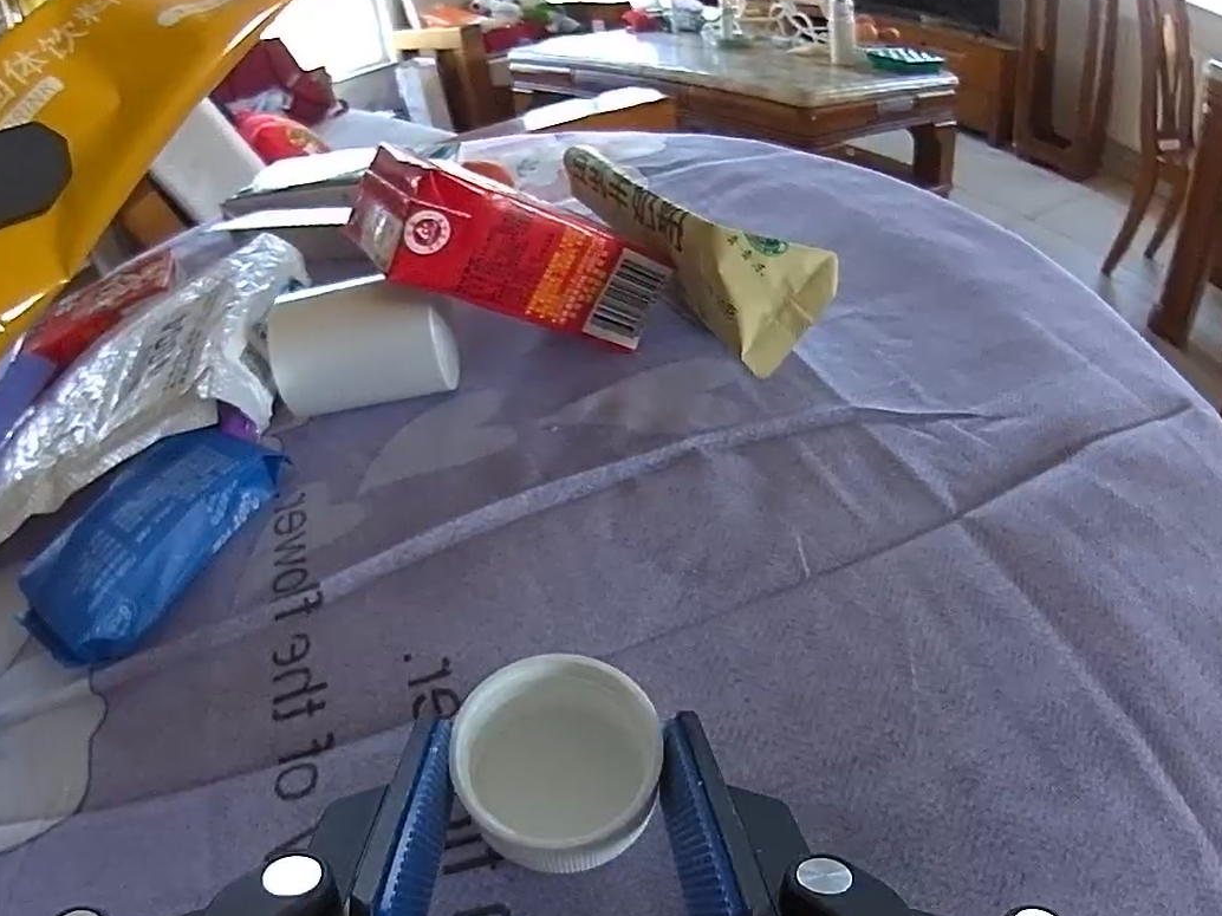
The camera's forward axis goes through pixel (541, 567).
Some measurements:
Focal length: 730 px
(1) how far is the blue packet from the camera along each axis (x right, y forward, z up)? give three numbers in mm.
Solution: -94, 154, 4
